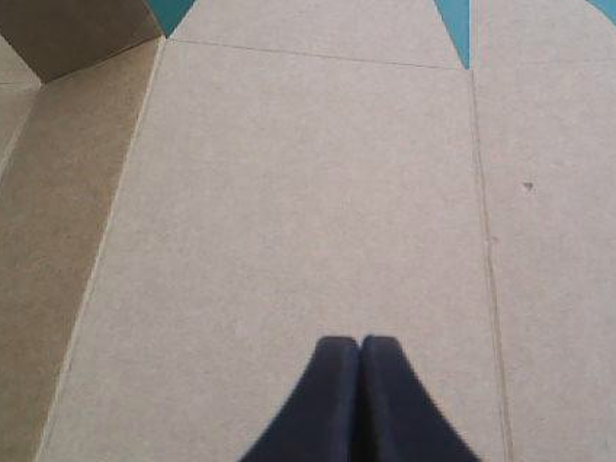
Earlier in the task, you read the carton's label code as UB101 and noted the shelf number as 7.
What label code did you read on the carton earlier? UB101
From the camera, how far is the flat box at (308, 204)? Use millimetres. 360 mm.
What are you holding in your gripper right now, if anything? Nothing
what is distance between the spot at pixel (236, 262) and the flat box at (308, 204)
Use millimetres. 49 mm.
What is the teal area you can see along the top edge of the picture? It looks like a flat teal surface showing past the edges of the cardboard.
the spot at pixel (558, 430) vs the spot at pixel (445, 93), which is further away The spot at pixel (445, 93).
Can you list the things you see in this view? I see a large piece of creased brown cardboard, some teal surface behind it, and my dark gripper fingers.
